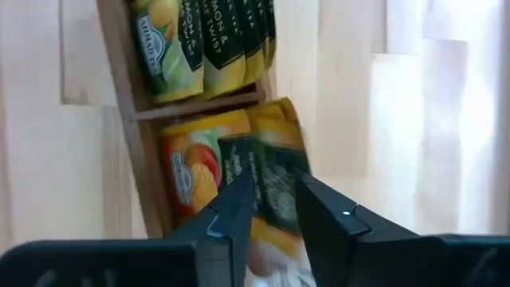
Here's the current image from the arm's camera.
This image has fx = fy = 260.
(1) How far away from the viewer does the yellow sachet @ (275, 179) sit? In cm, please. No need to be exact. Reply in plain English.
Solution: 11 cm, roughly.
